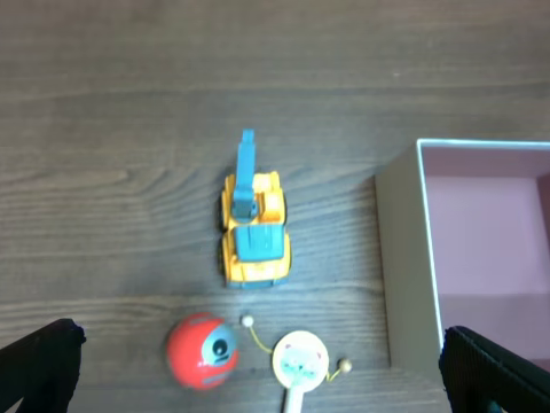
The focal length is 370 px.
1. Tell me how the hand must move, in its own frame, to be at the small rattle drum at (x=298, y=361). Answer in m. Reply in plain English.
Measured from the fingertips in the gripper's frame, the small rattle drum at (x=298, y=361) lies 0.032 m right, 0.197 m down and 0.166 m forward.
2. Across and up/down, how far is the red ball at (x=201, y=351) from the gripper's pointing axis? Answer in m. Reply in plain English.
The in-plane displacement from the gripper axis to the red ball at (x=201, y=351) amounts to 0.046 m left and 0.149 m down.
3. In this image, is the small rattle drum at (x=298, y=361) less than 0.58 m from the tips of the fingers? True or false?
True.
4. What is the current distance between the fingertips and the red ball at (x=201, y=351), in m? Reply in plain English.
The separation between the fingertips and the red ball at (x=201, y=351) measures 0.205 m.
